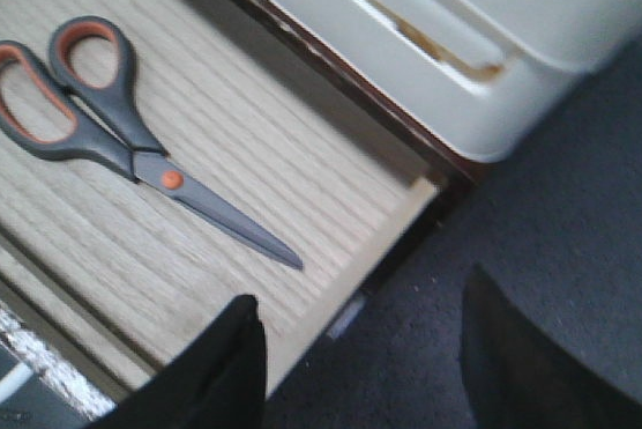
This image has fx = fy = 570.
I need to line up with the scissors. How far sideways? Round it. Tell me briefly.
Best guess: 12 centimeters to the left.
I need the approach-axis distance from the fingertips to the scissors. Round it. Tell me briefly.
Approx. 17 centimeters.
